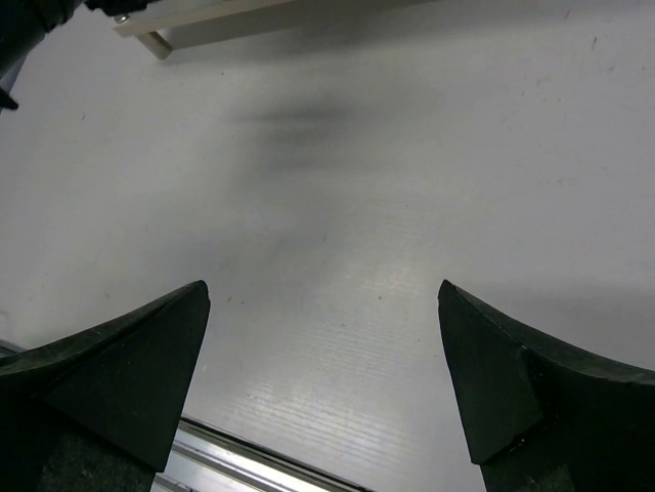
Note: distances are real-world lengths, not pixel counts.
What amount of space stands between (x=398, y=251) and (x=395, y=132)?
112 mm

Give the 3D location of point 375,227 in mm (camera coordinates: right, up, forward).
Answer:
(33, 14, 345)

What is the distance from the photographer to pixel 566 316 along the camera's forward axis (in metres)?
0.273

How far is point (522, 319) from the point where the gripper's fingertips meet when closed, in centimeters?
19.4

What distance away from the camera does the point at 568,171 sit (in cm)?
29.9

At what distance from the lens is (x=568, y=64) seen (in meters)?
0.322

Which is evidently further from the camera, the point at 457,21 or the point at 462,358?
the point at 457,21

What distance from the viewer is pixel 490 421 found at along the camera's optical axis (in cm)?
9.8

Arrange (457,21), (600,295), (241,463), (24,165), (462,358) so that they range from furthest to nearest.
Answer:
(24,165) > (457,21) > (241,463) > (600,295) > (462,358)

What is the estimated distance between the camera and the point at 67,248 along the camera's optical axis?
49.3cm

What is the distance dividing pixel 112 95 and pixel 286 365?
457mm

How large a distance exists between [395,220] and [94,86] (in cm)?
50.5

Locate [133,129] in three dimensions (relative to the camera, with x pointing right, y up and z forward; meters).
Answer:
(-0.258, 0.146, 0.509)

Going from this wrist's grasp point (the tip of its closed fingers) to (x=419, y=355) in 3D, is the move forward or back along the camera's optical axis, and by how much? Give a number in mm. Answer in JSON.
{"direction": "forward", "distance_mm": 153}

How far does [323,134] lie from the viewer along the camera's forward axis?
1.291ft

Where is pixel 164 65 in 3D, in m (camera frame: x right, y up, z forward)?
(-0.226, 0.235, 0.524)

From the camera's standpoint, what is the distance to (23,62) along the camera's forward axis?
675 millimetres

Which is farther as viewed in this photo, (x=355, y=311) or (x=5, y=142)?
(x=5, y=142)

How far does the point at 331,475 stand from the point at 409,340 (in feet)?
0.384

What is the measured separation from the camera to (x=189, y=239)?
0.420m

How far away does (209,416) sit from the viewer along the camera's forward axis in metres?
0.353

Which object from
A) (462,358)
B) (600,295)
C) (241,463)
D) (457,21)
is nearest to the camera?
(462,358)

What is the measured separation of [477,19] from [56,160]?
1.840 ft

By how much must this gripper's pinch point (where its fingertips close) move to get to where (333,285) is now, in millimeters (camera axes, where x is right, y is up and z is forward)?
(3, -17, 195)

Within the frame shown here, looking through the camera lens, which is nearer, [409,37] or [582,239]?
[582,239]

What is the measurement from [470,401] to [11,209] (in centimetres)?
67.7

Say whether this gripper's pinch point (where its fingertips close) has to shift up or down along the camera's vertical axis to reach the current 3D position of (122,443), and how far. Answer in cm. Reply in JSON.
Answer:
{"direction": "down", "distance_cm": 2.7}
